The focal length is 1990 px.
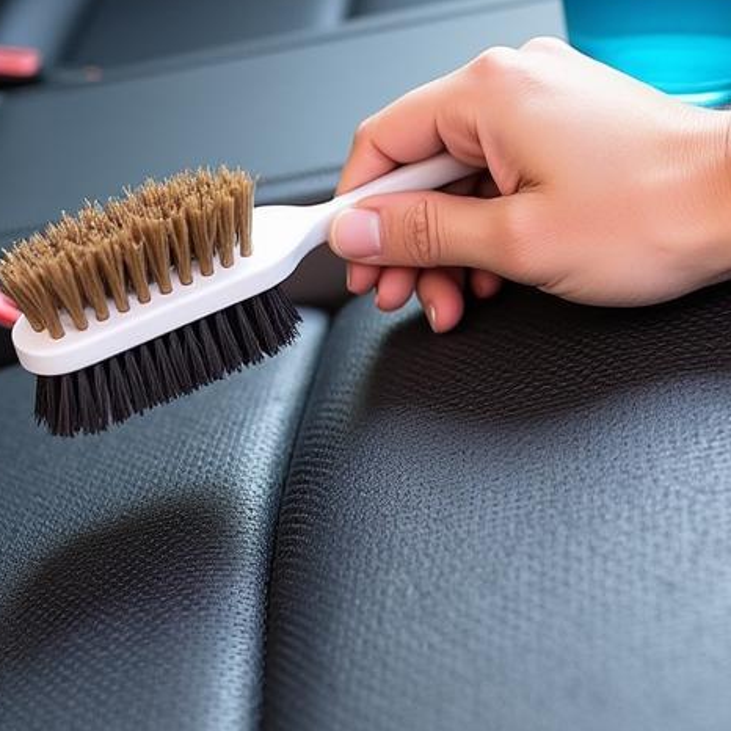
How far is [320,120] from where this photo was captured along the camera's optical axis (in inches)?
46.3

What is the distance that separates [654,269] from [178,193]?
8.1 inches

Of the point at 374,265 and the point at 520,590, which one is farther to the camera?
the point at 374,265

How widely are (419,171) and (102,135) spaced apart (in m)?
0.38

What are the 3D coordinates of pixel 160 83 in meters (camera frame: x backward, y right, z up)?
(-1.30, -0.13, 0.18)

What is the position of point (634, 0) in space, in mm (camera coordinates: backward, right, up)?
(-1052, 141, 191)

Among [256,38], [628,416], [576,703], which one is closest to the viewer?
[576,703]

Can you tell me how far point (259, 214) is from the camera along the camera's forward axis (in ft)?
2.96

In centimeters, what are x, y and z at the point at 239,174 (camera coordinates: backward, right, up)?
(-87, -5, 8)

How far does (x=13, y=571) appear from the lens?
842 mm

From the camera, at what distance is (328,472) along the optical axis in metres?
0.84

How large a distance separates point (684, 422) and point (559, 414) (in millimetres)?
54

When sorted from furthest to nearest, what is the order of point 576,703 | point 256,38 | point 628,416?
point 256,38 > point 628,416 > point 576,703

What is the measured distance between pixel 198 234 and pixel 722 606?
0.93ft

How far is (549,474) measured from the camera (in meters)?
0.78

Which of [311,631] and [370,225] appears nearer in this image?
[311,631]

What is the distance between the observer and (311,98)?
1215 millimetres

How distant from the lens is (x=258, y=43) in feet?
4.43

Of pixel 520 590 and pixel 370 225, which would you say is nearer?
pixel 520 590

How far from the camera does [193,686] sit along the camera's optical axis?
754 millimetres

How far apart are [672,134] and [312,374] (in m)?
0.23

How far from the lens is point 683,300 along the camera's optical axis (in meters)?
0.86

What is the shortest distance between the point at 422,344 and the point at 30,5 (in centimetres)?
81
